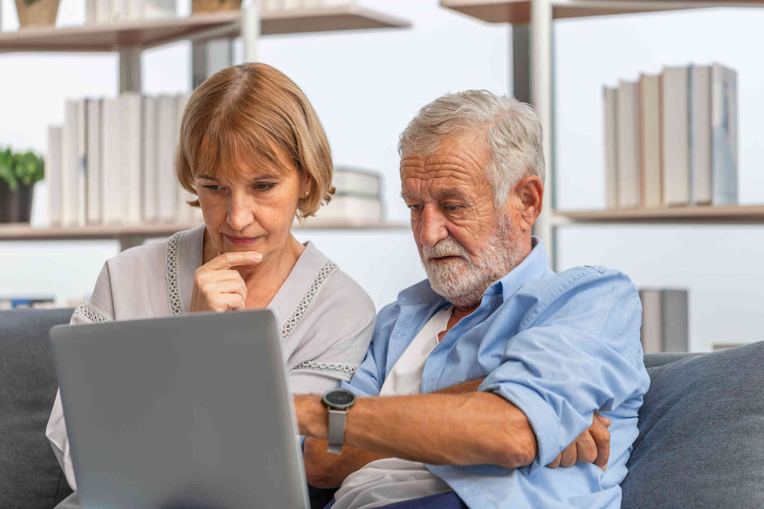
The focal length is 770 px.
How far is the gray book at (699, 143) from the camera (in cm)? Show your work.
Edge pixels: (699, 65), (699, 205)
True span ≈ 36.5 cm
Apparent span = 205 − 65 = 140 px
Depth = focal length × true span ÷ apparent span = 770 × 36.5 ÷ 140 = 200.8 cm
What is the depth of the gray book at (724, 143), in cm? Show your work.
Edge pixels: (724, 65), (724, 205)
True span ≈ 36.4 cm
Apparent span = 205 − 65 = 140 px
Depth = focal length × true span ÷ apparent span = 770 × 36.4 ÷ 140 = 200.2 cm
